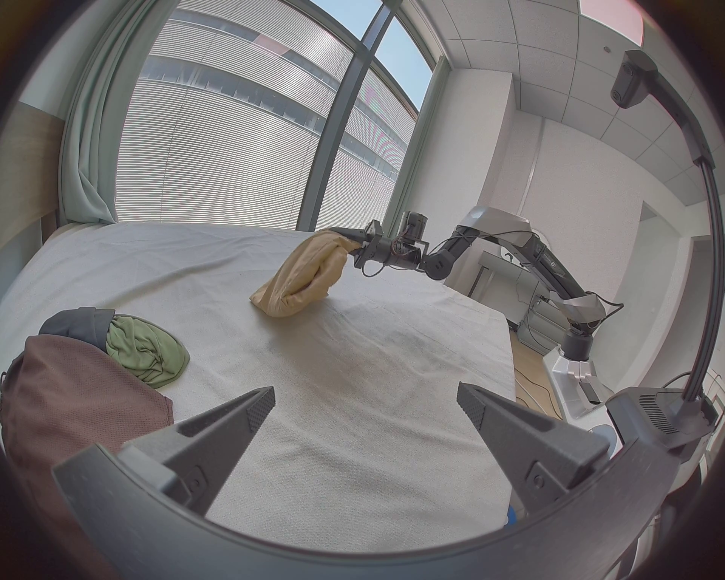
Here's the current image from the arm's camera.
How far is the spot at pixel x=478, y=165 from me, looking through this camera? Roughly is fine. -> 162 centimeters
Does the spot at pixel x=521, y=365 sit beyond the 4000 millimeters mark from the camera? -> no
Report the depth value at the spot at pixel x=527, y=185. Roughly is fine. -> 186 centimeters
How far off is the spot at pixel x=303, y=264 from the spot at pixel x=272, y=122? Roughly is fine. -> 125 centimeters
